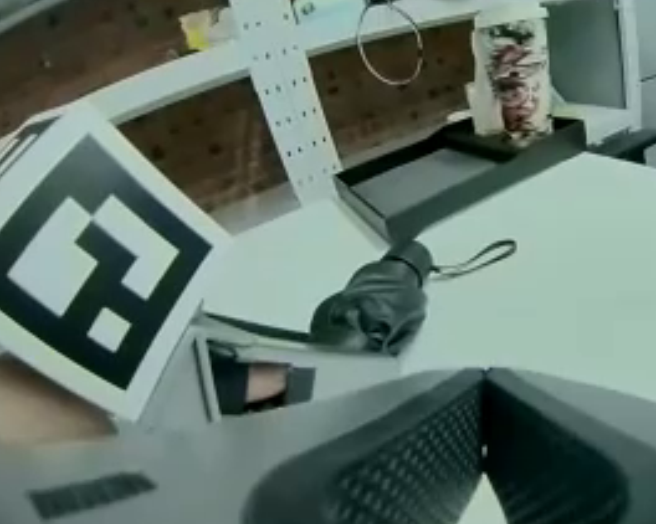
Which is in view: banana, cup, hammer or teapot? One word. Cup
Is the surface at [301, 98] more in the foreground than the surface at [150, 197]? No.
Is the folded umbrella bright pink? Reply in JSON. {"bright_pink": false, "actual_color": "black"}
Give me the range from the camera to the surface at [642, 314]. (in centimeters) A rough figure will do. 18 centimetres.
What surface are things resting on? They are resting on a white tabletop.
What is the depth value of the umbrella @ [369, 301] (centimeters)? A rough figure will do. 24 centimetres.
